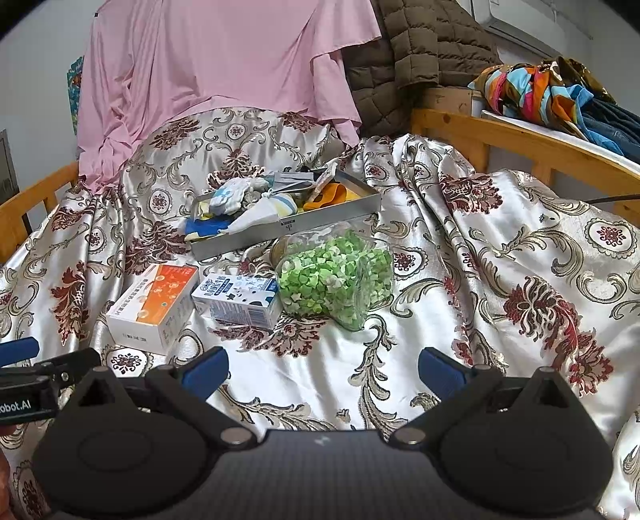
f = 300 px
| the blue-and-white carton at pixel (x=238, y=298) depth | 340 mm. |
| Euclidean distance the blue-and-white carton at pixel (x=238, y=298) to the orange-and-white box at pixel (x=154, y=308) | 101 mm. |
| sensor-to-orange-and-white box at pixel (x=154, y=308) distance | 289 mm. |
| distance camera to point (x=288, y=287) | 336 mm. |
